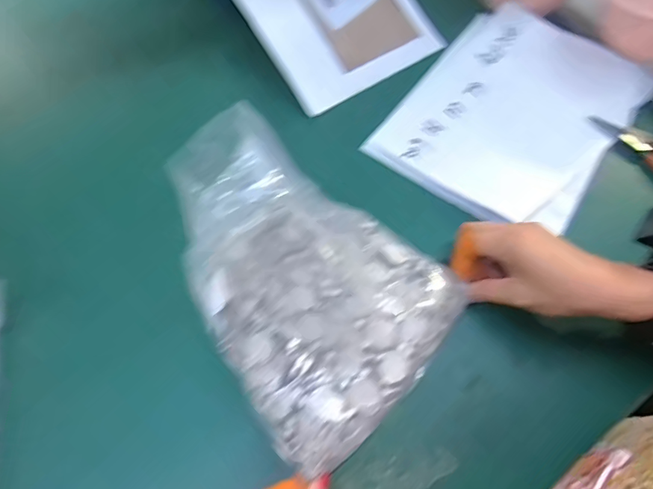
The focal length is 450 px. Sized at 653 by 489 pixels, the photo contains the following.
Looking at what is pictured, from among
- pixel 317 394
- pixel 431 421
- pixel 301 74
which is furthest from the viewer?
pixel 301 74

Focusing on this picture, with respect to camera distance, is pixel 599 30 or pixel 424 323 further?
pixel 599 30

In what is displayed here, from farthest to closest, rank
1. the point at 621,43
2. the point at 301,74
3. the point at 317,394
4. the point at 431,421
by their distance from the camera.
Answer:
the point at 621,43 > the point at 301,74 > the point at 431,421 > the point at 317,394

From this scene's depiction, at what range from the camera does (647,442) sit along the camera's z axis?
0.27 m

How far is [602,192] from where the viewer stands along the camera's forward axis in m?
0.49

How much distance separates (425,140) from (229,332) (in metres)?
0.29

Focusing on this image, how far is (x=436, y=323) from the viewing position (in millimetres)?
344

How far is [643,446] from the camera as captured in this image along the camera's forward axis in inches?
10.55

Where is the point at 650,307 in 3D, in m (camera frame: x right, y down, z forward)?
(0.233, 0.044, 0.326)

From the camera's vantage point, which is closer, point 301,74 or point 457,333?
point 457,333

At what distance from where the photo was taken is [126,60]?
577 millimetres

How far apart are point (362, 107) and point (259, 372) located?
307 millimetres

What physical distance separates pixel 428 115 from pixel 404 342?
279mm

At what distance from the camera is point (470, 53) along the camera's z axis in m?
0.55

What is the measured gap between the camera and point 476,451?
1.133 feet

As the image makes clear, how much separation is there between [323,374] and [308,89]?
0.31 m

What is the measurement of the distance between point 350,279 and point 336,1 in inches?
13.79

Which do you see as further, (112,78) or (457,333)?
(112,78)

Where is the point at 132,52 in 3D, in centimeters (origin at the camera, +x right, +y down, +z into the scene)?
(-25.7, -25.5, 57.4)

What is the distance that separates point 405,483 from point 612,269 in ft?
0.72

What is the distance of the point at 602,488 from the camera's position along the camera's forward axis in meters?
0.27

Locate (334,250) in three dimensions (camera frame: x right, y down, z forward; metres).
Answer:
(0.006, 0.004, 0.362)

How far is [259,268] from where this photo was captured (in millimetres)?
362
